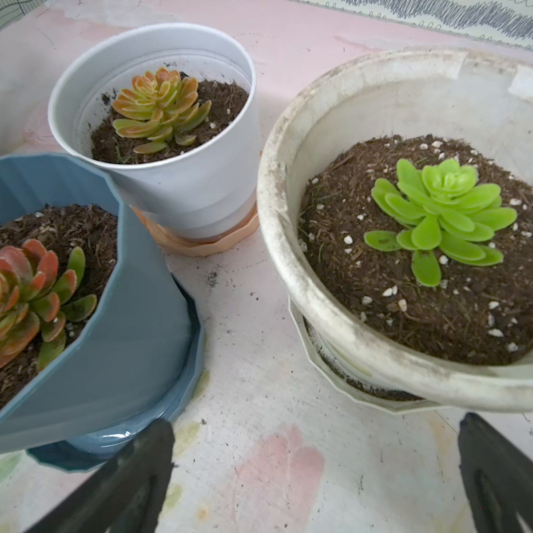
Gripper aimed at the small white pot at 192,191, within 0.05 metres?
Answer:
no
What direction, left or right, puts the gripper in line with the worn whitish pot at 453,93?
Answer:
right
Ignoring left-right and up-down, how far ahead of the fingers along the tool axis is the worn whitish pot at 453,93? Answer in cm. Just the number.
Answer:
13.1
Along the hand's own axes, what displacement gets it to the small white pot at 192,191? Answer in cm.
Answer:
left 7.8, up 3.9, forward 12.6
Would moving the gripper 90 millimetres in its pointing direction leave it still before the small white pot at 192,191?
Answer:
yes
